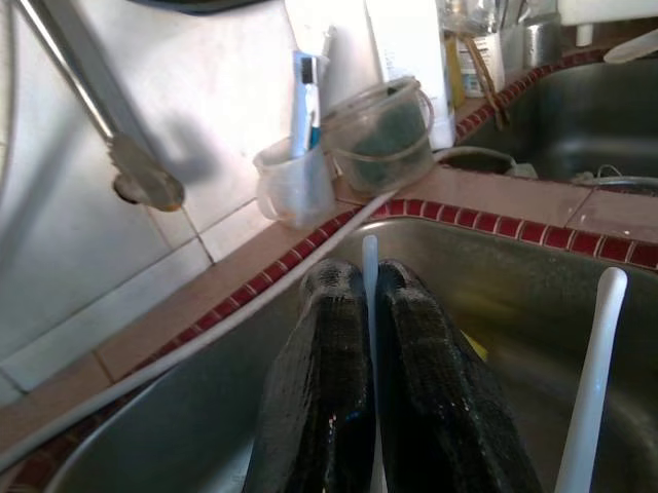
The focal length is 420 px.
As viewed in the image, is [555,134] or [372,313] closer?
[372,313]

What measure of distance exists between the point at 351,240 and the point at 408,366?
368mm

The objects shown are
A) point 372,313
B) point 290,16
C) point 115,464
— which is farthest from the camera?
point 290,16

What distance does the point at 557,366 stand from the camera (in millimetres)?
384

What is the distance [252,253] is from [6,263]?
0.669ft

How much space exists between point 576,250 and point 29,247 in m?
0.427

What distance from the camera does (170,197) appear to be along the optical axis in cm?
31.5

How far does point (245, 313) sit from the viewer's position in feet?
1.198

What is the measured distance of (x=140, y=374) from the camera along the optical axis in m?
0.322

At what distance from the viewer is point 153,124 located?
366mm

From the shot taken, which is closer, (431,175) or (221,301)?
(221,301)

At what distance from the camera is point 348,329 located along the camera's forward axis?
0.217ft

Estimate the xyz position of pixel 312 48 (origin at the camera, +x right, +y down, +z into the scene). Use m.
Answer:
(-0.019, -0.177, 0.372)

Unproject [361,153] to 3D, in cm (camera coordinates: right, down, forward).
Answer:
(2.8, -9.3, 41.7)

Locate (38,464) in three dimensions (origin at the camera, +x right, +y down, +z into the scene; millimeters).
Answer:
(-201, 150, 283)

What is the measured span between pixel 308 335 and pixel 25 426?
0.355 meters

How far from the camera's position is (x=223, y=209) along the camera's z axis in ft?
1.419

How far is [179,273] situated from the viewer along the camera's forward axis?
1.354 feet

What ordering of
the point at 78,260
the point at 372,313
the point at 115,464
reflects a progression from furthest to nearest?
the point at 78,260 > the point at 115,464 > the point at 372,313

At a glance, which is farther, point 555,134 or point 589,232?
point 555,134

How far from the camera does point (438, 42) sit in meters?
0.448

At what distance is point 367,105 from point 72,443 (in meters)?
0.387

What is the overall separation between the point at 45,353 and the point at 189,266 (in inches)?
5.49
